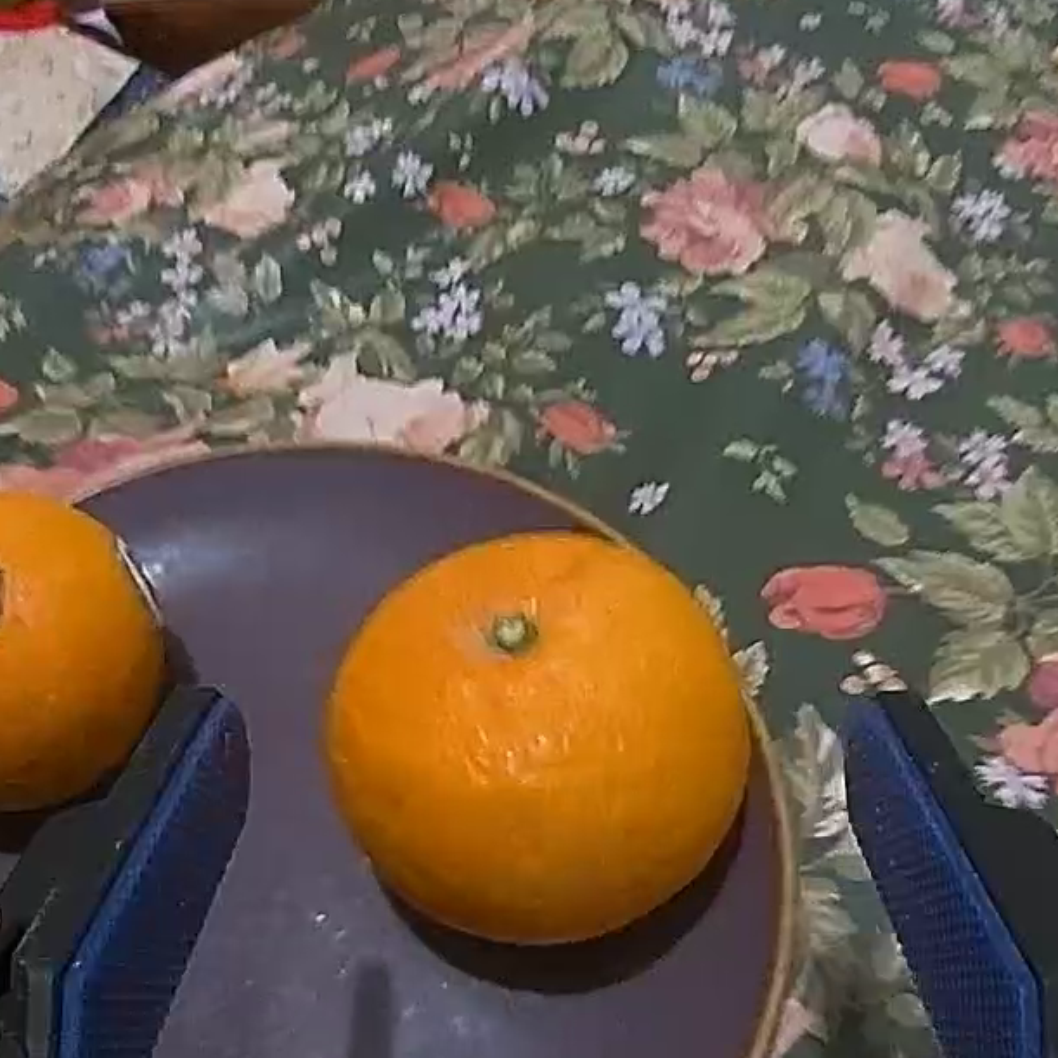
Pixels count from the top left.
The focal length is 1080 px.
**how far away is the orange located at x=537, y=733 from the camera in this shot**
about 14.7 centimetres

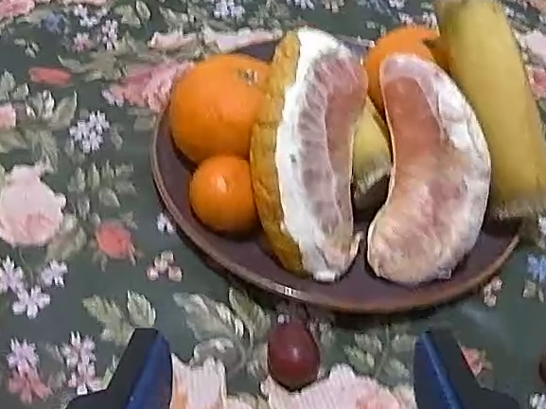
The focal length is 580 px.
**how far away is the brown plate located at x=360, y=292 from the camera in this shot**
about 24.3 centimetres

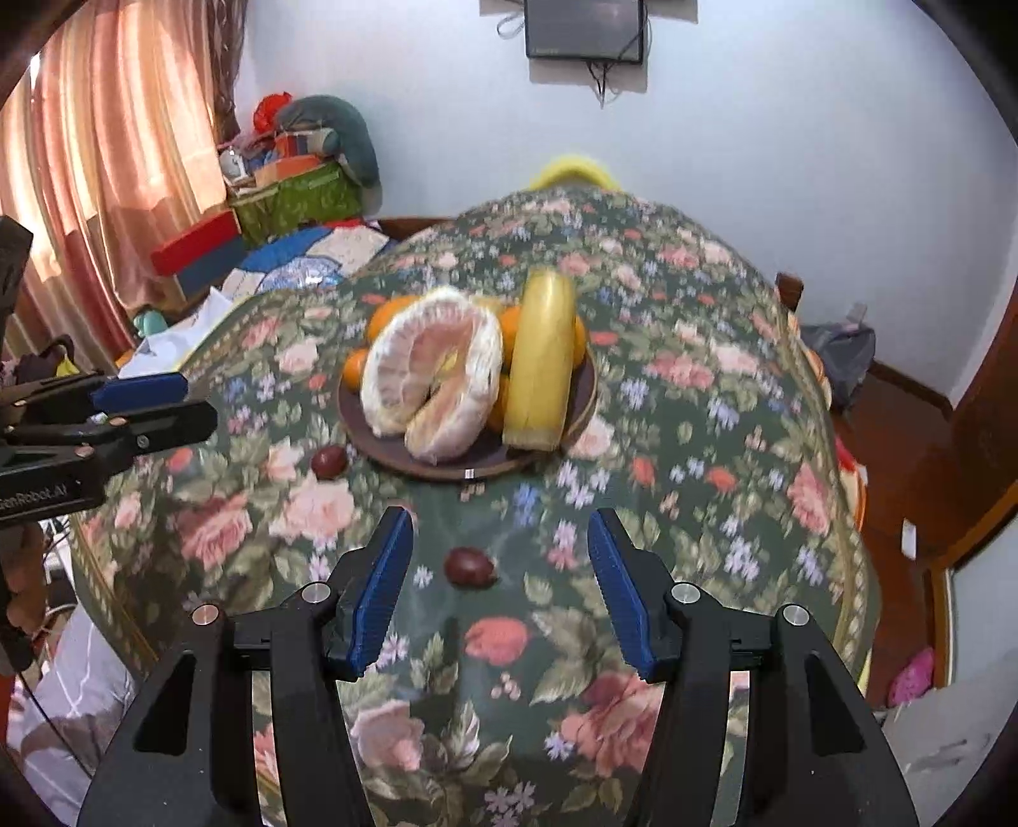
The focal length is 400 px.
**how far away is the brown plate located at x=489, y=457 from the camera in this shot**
about 23.8 centimetres

